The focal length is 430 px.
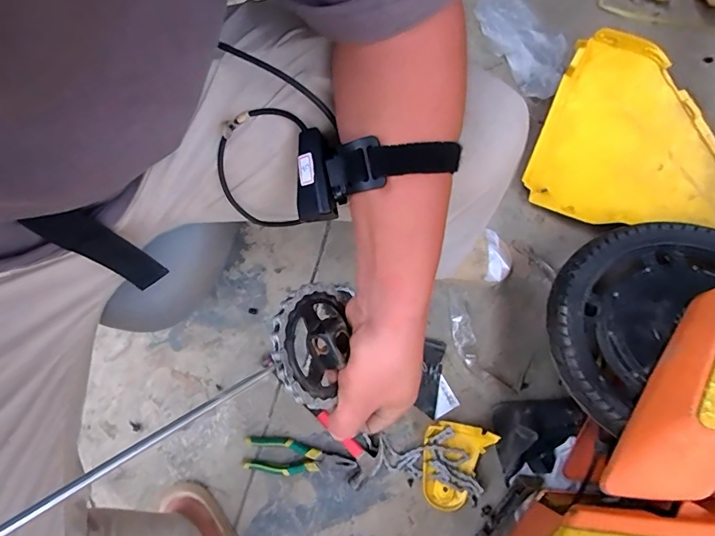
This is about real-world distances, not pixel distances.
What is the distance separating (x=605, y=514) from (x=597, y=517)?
0.036ft

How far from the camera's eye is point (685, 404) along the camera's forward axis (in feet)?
1.922

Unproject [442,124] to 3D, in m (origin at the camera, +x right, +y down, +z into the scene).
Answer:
(0.055, -0.096, 0.294)

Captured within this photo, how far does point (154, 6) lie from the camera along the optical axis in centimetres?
22.5

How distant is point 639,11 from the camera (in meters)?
0.988

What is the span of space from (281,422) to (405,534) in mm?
305

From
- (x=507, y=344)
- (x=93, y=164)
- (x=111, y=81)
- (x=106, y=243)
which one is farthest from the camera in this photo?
(x=507, y=344)

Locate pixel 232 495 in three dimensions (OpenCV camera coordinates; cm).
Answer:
(-22.7, 41.1, 76.0)

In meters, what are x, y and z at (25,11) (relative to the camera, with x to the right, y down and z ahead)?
(-0.148, -0.115, 0.180)

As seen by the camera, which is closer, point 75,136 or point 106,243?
point 75,136

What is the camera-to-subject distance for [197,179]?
0.397 meters

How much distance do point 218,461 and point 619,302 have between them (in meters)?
0.748

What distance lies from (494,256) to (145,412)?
716mm

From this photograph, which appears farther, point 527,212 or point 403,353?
point 527,212

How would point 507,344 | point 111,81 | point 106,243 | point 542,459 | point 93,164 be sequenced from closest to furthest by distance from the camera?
1. point 111,81
2. point 93,164
3. point 106,243
4. point 542,459
5. point 507,344

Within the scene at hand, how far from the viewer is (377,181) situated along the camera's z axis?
0.989ft

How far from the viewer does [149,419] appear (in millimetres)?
773

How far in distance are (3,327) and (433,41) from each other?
0.400 meters

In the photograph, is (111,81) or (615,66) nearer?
(111,81)

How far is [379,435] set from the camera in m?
0.796

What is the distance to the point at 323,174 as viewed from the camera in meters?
0.336

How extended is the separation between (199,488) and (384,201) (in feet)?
2.304

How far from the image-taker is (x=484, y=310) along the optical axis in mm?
876
